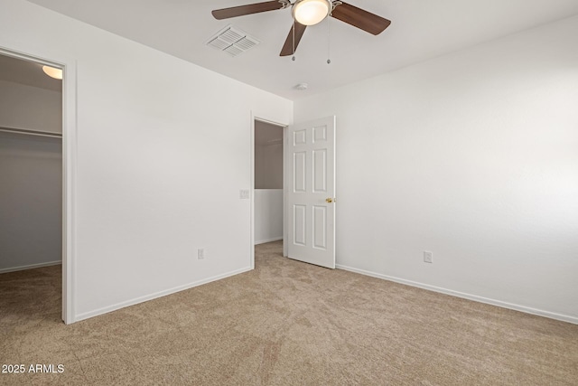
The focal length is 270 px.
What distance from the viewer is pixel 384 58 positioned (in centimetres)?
290

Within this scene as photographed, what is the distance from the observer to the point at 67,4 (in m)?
2.08

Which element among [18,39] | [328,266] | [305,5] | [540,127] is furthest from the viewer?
[328,266]

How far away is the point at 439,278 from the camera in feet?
9.55

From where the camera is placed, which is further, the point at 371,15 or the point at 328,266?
the point at 328,266

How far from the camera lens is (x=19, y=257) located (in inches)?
146

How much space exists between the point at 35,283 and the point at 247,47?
3.64 meters

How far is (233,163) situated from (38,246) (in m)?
3.16

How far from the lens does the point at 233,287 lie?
3.00 meters

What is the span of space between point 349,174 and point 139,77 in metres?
2.69

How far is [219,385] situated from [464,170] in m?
2.87

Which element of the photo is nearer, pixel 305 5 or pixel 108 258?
pixel 305 5

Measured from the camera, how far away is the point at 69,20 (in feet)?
7.29

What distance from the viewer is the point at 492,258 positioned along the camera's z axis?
2.60 meters

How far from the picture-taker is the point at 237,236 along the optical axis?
3527mm

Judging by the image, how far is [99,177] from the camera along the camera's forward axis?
7.85ft

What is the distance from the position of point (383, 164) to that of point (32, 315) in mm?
3840

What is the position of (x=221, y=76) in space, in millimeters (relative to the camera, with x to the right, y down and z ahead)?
(-841, -1456, 3318)

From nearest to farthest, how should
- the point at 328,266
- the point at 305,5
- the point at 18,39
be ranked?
the point at 305,5, the point at 18,39, the point at 328,266

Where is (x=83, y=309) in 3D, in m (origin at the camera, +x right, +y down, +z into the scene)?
(-1.76, 1.00, 2.28)

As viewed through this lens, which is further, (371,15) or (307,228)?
(307,228)

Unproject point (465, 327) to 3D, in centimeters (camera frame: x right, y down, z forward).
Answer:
(143, 109, 215)

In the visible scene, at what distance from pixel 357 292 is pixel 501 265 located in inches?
55.2
